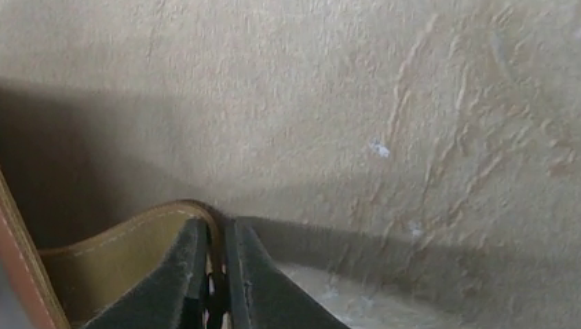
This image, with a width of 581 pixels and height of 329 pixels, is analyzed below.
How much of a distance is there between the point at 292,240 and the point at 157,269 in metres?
0.047

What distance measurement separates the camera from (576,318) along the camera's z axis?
4.93 inches

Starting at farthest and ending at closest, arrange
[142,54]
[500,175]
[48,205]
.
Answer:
[48,205], [142,54], [500,175]

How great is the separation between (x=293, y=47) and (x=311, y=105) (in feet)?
0.042

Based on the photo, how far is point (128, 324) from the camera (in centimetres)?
8.0

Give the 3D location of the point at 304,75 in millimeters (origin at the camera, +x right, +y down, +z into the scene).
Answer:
(3, -18, 125)

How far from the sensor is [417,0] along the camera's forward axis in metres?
0.109

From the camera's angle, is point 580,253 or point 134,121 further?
point 134,121

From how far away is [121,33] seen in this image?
5.46 inches

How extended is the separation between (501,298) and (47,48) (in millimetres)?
124

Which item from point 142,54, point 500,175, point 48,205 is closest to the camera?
point 500,175

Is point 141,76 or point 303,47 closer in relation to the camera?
point 303,47

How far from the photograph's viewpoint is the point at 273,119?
13.2 centimetres

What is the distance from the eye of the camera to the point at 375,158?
127 millimetres

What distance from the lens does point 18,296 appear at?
176mm

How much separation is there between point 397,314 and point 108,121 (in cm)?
8.7

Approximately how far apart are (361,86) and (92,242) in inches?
3.76

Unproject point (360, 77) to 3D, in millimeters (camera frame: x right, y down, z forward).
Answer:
(13, -17, 120)

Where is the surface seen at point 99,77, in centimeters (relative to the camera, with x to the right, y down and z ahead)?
(-4.9, -2.2, 14.8)

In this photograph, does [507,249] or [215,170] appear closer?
[507,249]

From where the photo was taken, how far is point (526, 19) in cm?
10.4

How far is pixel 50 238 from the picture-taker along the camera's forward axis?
18.8cm

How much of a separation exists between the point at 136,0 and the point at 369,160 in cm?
6.3
